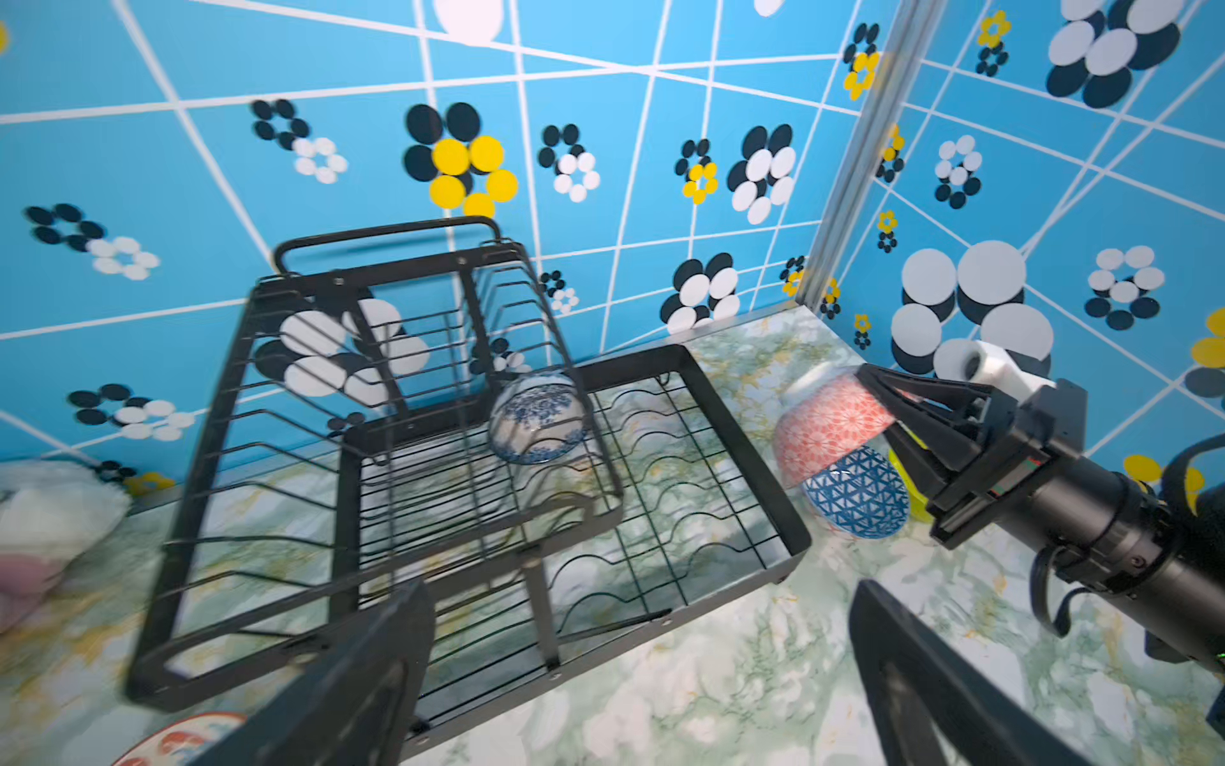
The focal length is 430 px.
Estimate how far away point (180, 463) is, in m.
0.49
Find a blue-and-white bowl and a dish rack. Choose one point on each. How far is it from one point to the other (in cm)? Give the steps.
Blue-and-white bowl: at (538, 426), depth ≈ 41.5 cm
Dish rack: at (351, 490), depth ≈ 46.0 cm
Offset in the image plane ≈ 22.3 cm
Depth offset = 46.0 - 41.5 = 4.5 cm
Distance = √(offset in the image plane² + depth offset²) = √(22.3² + 4.5²) = 22.7 cm
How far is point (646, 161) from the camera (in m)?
0.53
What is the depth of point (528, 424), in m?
0.41
